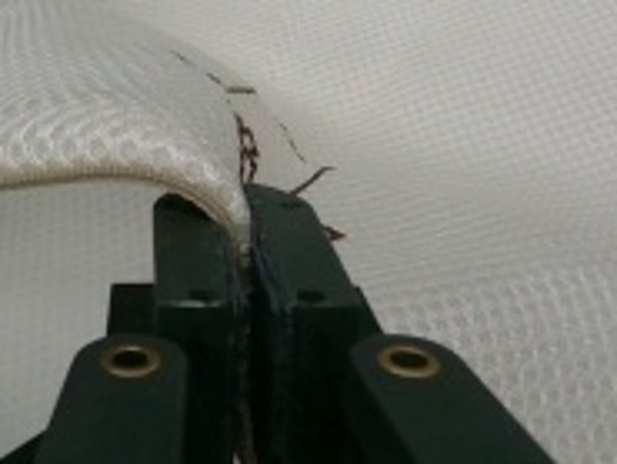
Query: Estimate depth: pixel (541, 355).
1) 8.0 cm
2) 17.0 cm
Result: 2) 17.0 cm
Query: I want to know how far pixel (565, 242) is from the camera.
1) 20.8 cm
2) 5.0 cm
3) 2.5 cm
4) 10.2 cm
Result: 1) 20.8 cm
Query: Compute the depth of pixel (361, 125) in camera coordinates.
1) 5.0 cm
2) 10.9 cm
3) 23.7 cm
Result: 3) 23.7 cm
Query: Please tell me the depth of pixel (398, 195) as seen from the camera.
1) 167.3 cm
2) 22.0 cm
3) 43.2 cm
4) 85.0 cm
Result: 2) 22.0 cm
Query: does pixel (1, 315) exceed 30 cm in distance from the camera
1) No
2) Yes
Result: 1) No
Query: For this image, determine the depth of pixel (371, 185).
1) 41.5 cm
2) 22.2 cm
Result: 2) 22.2 cm
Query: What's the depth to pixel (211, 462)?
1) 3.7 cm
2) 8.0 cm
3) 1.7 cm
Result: 2) 8.0 cm
